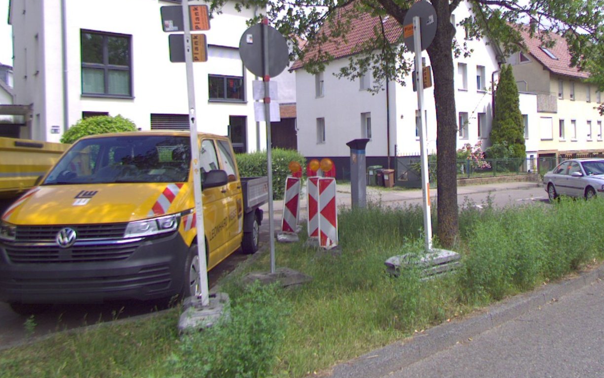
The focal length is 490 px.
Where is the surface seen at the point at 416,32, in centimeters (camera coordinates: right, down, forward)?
(137, -180, 568)

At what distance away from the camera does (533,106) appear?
32.6m

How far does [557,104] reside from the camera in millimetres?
34851

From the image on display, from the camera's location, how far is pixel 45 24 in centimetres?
1646

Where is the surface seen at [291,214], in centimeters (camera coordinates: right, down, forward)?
(-20, 48, 959)

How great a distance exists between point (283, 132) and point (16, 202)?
39630mm

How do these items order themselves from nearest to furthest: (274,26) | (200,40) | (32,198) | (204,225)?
(200,40) → (32,198) → (274,26) → (204,225)

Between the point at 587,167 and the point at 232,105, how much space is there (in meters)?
13.6

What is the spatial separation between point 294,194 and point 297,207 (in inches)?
10.2

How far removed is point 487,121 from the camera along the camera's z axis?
3071cm

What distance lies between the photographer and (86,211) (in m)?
4.69

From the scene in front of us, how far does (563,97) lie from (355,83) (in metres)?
18.9

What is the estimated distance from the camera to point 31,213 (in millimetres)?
4759

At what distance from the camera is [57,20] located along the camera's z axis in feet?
54.6

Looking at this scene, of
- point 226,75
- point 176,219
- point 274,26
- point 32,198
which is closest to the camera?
point 32,198

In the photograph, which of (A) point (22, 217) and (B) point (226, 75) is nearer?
(A) point (22, 217)

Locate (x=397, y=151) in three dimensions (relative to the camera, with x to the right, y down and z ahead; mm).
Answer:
(5112, -1936, 26004)

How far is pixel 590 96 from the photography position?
38.9m

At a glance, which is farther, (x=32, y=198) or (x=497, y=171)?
(x=497, y=171)

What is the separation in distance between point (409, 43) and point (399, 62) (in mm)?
5772

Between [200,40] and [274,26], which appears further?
[274,26]

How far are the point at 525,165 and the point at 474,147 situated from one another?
5.68m

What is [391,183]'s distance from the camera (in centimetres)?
2549
